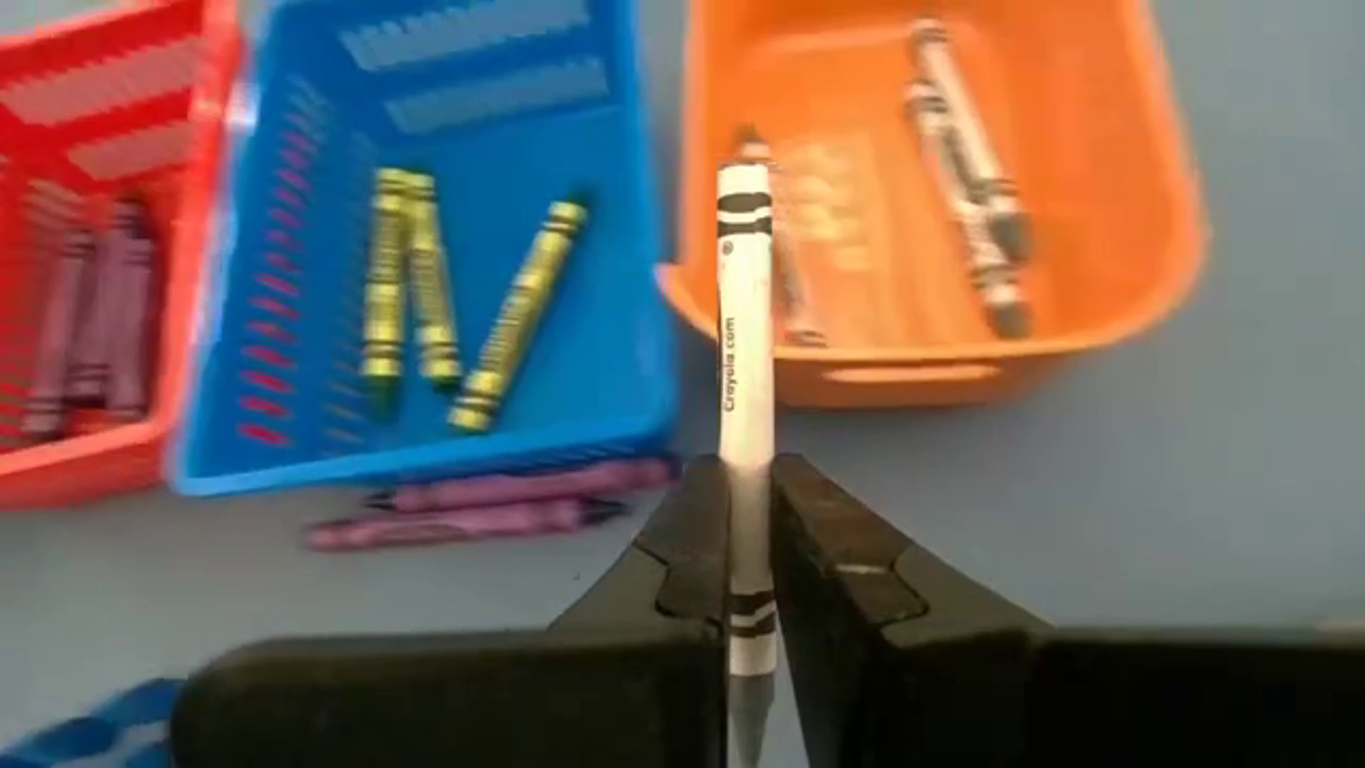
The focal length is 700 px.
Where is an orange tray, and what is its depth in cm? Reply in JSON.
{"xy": [939, 214], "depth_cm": 20.3}
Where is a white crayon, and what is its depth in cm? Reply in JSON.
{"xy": [745, 321], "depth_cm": 10.5}
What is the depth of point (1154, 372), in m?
0.18
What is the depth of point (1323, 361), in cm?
17.3
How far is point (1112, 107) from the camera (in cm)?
15.6
